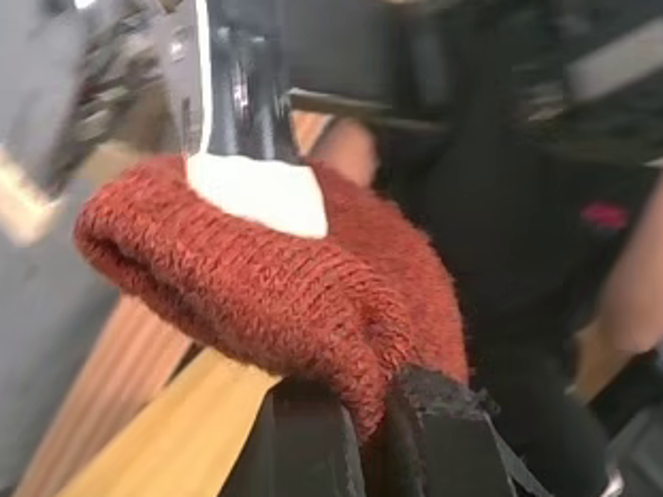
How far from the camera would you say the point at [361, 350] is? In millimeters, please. About 82 millimetres.
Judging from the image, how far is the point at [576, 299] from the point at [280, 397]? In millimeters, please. About 955 millimetres.
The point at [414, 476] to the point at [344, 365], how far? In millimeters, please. About 14 millimetres.
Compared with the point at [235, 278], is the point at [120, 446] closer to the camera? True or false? False.
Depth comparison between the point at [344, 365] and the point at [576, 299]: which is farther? The point at [576, 299].
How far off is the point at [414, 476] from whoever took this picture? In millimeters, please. About 70 millimetres.
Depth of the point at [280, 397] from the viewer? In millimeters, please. About 78 millimetres.
